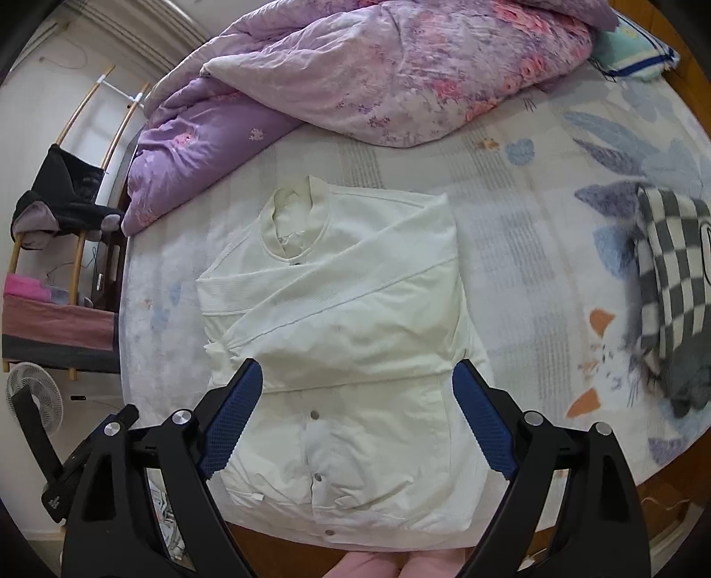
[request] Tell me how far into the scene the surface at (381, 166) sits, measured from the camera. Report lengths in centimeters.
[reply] 50.4
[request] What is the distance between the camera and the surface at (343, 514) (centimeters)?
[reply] 39.8
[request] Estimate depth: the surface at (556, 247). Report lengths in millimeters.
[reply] 372
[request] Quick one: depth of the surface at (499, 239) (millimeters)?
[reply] 417
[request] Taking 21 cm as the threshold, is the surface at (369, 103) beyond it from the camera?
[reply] yes
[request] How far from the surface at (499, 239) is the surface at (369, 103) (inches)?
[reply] 14.1
